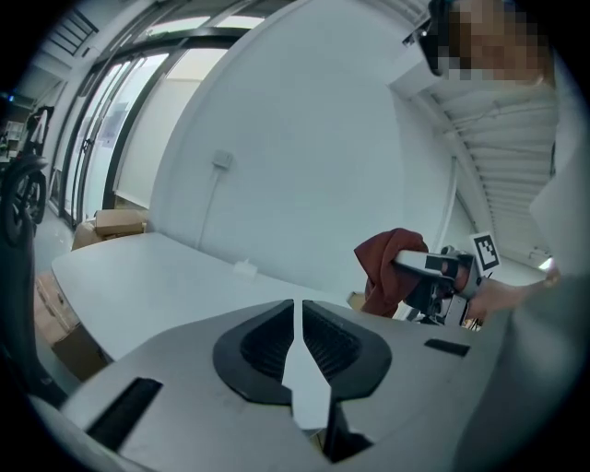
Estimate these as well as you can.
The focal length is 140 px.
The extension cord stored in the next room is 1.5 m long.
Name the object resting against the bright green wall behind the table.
The wall behind the table is white, not bright green.
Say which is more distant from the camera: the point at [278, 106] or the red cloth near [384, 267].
the point at [278, 106]
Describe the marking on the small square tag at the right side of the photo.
It has a black-and-white blocky pattern, like a fiducial marker.
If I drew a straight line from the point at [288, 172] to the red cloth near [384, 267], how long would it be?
about 657 millimetres
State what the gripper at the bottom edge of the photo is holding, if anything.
The gripper at the bottom edge isn't holding anything.
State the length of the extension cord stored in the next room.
1.5 m
